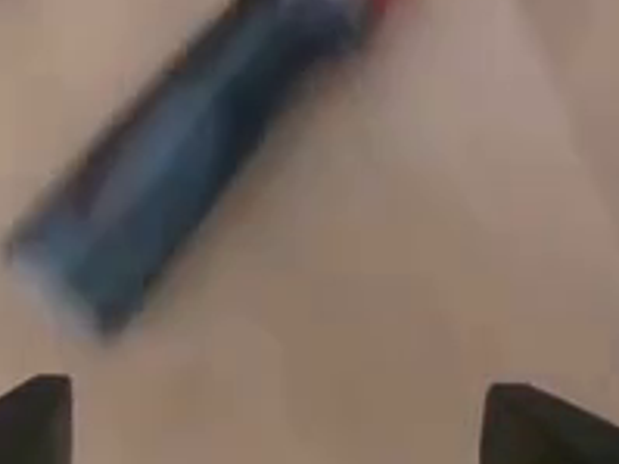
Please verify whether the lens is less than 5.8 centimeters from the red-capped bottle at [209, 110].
No
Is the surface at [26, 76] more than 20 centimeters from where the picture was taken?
No
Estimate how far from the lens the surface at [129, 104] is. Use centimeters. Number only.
14.0
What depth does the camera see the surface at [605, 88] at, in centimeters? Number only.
13.3
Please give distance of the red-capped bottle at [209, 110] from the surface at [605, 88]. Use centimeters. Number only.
5.0
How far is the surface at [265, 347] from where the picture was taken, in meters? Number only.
0.140
